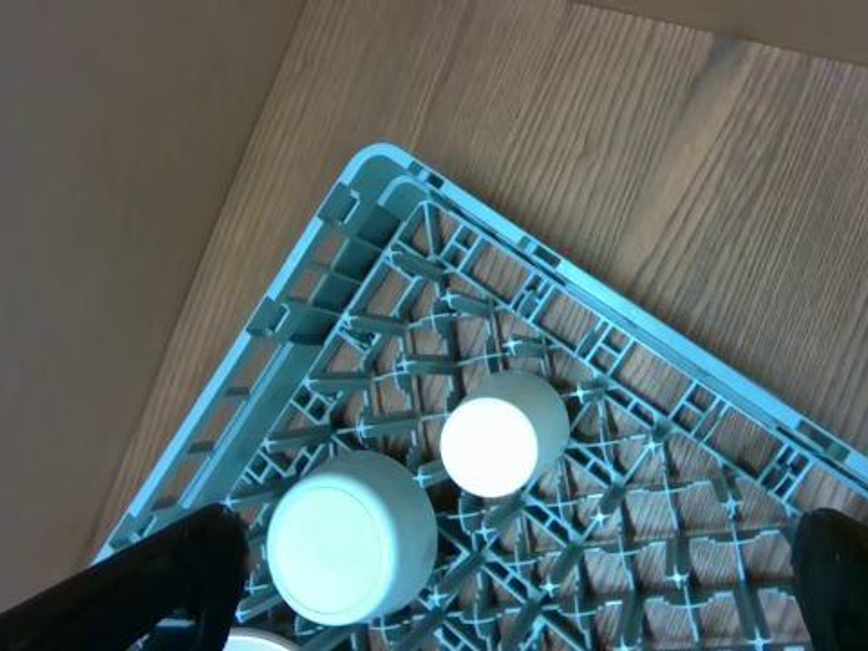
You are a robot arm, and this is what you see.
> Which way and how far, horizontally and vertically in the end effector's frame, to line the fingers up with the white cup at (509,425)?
Left by 6 millimeters; down by 119 millimeters.
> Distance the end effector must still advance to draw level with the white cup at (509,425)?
205 millimeters.
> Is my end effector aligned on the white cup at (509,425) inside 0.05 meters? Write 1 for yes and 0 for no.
0
